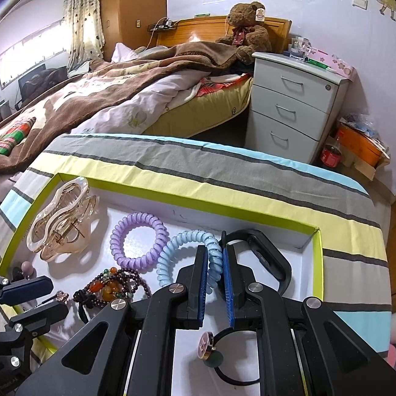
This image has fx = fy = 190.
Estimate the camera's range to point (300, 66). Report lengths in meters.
0.518 meters
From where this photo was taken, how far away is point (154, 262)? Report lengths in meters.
0.138 meters
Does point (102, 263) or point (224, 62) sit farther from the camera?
point (224, 62)
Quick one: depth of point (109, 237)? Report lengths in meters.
0.155 meters
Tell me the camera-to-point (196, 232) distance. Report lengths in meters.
0.136 meters
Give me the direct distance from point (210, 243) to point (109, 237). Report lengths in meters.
0.094 meters
